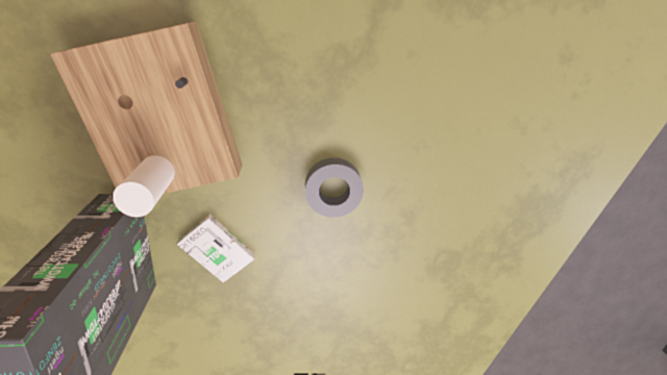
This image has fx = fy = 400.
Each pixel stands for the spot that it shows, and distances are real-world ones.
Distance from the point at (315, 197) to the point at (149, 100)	17.2 centimeters
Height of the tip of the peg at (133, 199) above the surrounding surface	5.9 centimeters
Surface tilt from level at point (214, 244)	0°
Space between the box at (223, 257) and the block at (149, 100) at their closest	4.5 centimeters
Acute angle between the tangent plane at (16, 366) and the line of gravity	90°
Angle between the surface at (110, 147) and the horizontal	0°
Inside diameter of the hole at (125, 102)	1.2 centimeters
